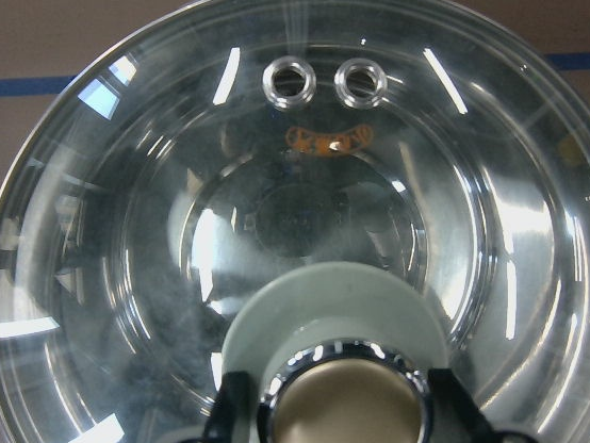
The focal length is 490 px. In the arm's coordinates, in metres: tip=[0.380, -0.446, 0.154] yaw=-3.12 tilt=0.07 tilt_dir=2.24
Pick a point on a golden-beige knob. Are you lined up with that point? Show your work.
Golden-beige knob: pixel (343, 415)
Going straight down, the gripper lands at: (337, 394)
Error right in the picture ≈ -0.003 m
Error up in the picture ≈ 0.015 m (as if seen from straight overhead; perspective puts the point's pixel below the landing spot)
Picture right, in the arm's axes = (cos(yaw), sin(yaw)) = (cos(-3.12), sin(-3.12)) = (-1.000, -0.022)
Picture up, in the arm's axes = (-sin(yaw), cos(yaw)) = (0.022, -1.000)
Move = error right * picture right + error up * picture up = -0.003 * (-1.000, -0.022) + 0.015 * (0.022, -1.000) = (0.003, -0.015) m
New position = tip + move = (0.380, -0.446) + (0.003, -0.015) = (0.383, -0.461) m
Length of the move = sqrt(0.003^2 + (-0.015)^2) = 0.015 m
Lined up (within 0.02 m)? 0.015 < 0.02, so yes
